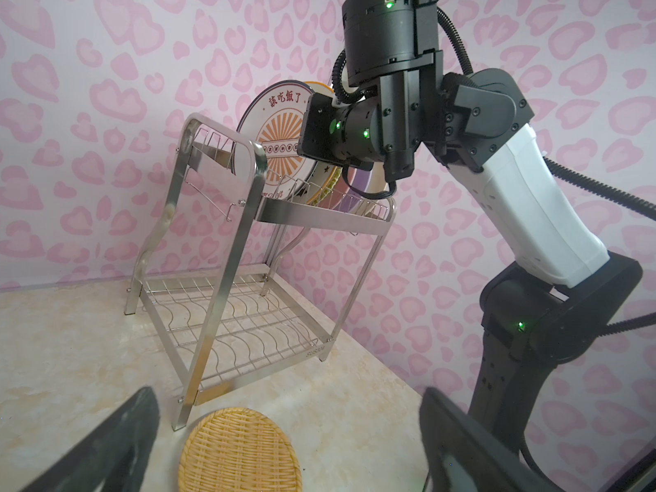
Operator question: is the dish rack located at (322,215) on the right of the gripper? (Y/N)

Y

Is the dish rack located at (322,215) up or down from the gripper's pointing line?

down

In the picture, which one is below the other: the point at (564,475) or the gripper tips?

the point at (564,475)

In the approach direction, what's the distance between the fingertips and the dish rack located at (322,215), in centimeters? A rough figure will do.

roughly 32 cm

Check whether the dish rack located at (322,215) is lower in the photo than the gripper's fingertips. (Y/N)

N

